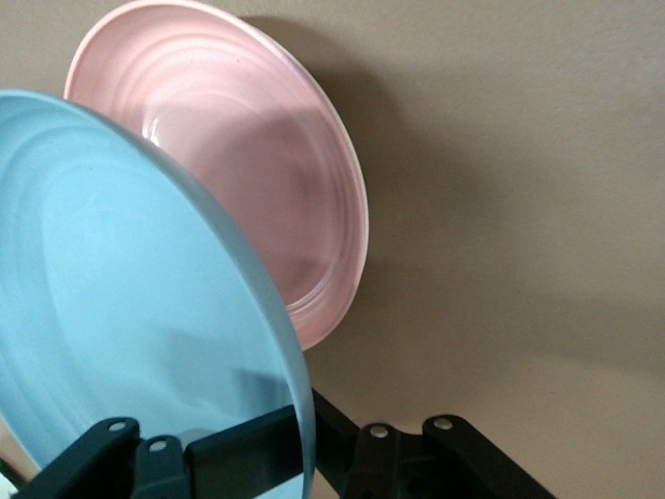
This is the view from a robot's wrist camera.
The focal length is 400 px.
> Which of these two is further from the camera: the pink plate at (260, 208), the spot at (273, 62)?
The pink plate at (260, 208)
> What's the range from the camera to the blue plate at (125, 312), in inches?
Approx. 7 inches
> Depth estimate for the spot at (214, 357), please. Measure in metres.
Approx. 0.16 metres
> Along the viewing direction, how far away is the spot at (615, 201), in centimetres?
Approx. 18 centimetres
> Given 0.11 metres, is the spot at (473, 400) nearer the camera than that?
Nope
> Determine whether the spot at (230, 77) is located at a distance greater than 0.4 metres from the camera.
Nope
